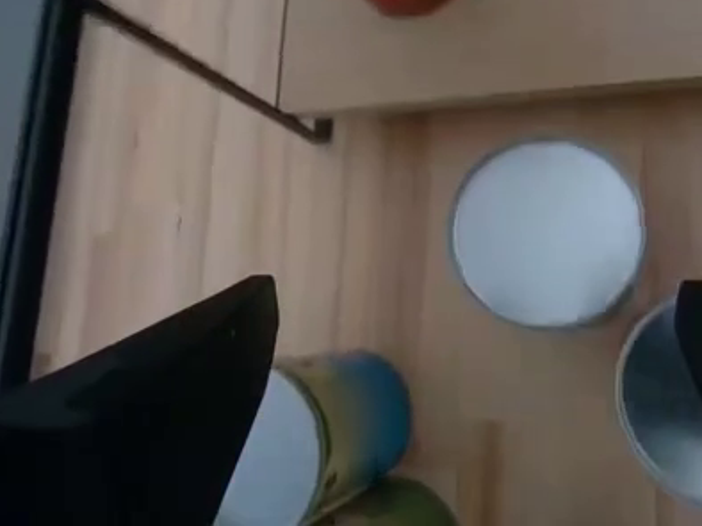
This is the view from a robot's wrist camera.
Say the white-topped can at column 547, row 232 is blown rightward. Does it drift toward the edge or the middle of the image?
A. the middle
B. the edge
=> B. the edge
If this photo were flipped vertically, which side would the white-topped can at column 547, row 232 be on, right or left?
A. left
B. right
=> B. right
